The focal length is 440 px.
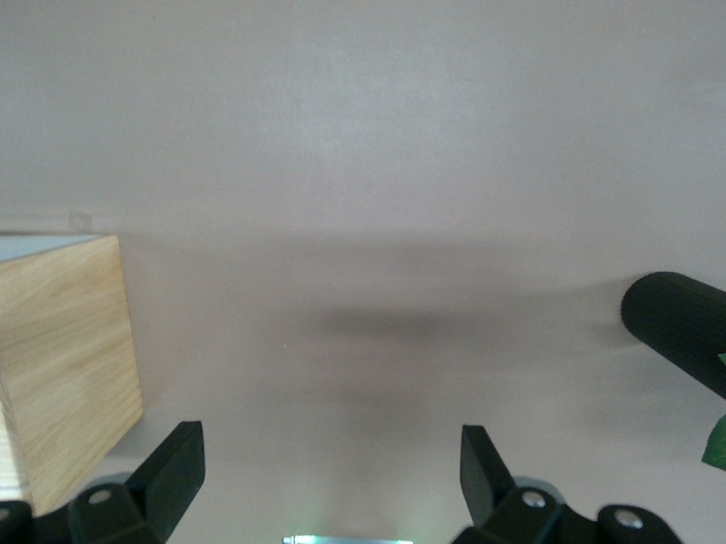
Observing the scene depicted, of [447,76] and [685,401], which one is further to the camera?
[685,401]

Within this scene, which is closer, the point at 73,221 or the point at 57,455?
the point at 57,455

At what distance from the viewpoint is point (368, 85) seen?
499 mm

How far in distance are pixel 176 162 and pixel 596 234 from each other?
0.516 meters

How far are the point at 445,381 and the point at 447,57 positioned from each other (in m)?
0.398

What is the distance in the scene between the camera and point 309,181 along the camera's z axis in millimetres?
528

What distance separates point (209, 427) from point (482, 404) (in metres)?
0.382

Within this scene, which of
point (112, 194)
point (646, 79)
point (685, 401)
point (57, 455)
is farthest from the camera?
point (685, 401)

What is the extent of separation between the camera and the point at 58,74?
1.665 feet

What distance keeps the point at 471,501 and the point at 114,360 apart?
21.05 inches

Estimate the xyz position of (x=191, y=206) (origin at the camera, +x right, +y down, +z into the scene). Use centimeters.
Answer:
(-21.6, -8.3, 54.0)

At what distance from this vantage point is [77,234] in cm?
55.3

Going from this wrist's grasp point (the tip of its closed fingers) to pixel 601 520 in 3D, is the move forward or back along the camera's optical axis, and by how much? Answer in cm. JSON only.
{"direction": "back", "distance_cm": 5.9}

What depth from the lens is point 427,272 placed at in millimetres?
549

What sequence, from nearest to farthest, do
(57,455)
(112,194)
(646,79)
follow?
(57,455)
(646,79)
(112,194)

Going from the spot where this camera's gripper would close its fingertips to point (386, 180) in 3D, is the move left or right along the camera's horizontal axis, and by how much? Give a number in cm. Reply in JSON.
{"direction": "right", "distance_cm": 3.5}

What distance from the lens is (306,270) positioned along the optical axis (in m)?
0.554

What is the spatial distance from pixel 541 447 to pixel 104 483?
1.933 ft

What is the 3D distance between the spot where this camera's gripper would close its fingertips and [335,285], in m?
0.397

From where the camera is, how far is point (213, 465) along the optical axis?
632 millimetres

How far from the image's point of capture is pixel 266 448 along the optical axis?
62.1cm

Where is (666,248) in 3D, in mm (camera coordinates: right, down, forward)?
(367, -31, 531)

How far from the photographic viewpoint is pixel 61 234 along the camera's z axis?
1.818 ft

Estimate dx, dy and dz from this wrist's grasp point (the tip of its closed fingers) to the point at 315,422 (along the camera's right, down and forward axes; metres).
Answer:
(-0.058, 0.146, 0.443)

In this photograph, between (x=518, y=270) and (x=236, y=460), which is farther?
(x=236, y=460)

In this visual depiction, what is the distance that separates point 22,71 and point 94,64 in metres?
0.088

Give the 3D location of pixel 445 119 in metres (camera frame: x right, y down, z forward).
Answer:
(0.091, -0.178, 0.505)
